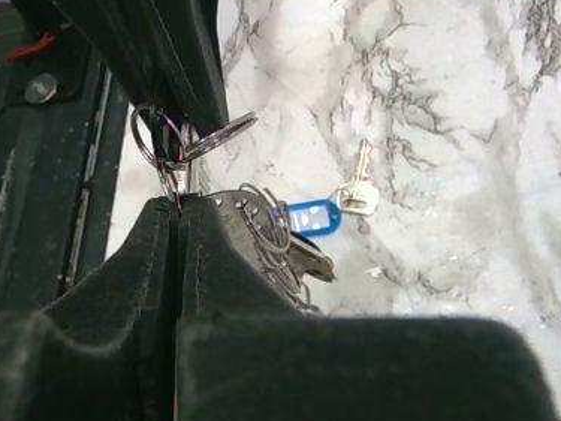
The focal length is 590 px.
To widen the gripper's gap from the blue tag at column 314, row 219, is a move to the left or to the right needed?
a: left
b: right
a
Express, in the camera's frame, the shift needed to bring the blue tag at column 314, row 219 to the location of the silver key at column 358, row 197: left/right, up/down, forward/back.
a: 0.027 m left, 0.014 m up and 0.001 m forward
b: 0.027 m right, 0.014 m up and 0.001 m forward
b
